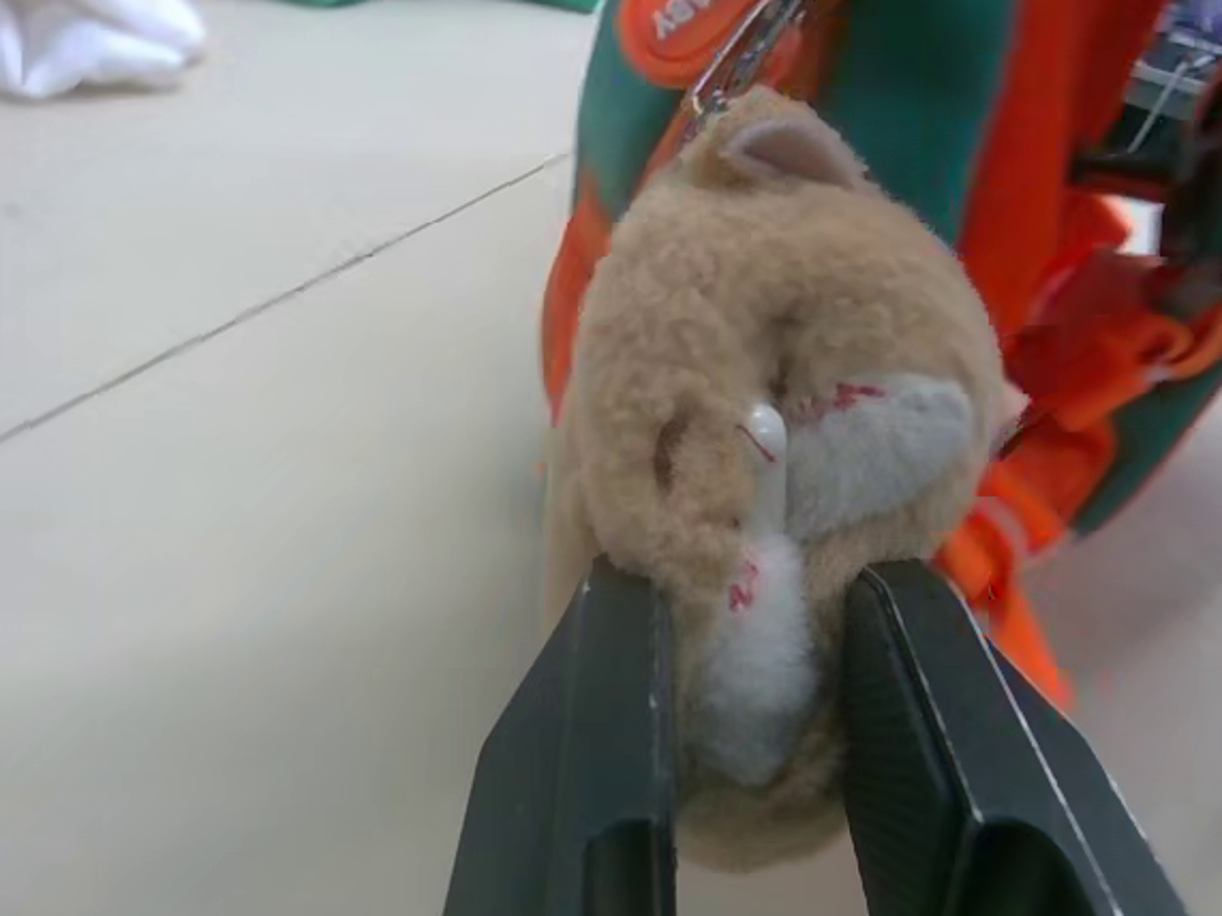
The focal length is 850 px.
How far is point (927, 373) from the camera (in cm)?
8.3
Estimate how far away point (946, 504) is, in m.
0.085
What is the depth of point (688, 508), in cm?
8.0
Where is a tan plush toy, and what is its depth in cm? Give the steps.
Location: (786, 409)
Edges: (564, 406), (928, 555)
Apparent span = √((928 − 564)² + (555 − 406)²) = 393 px
Real span ≈ 4.0 cm
Distance from the camera = focal length × real span ÷ apparent span = 850 × 4.0 ÷ 393 = 8.7 cm
